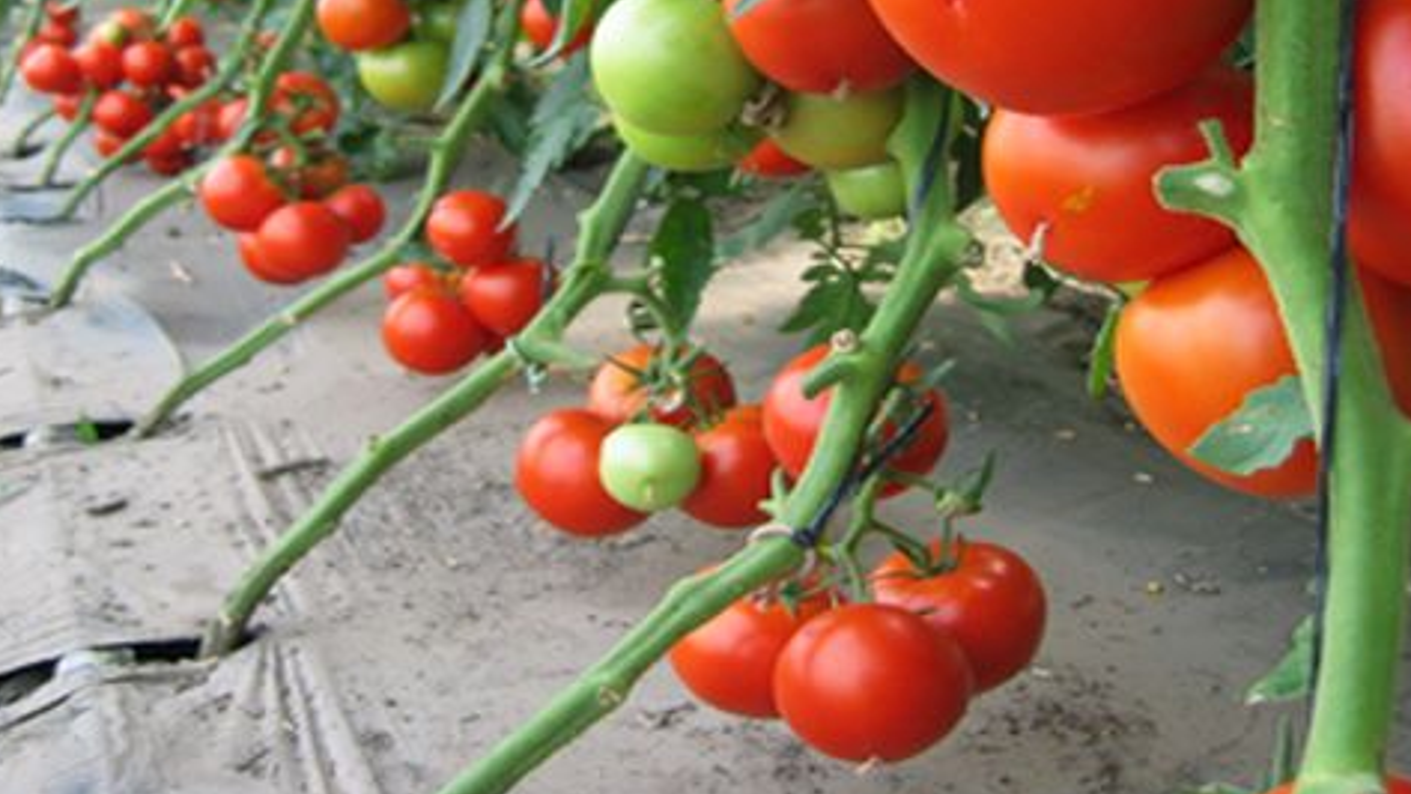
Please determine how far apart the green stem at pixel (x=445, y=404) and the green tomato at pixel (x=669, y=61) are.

Around 0.42 m, point to point.

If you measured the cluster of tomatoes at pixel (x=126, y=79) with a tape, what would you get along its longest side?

0.20 m, roughly.

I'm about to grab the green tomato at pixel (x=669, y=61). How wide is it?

I'd say 0.06 m.

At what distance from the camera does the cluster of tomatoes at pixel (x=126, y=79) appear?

It's 2.57 m away.

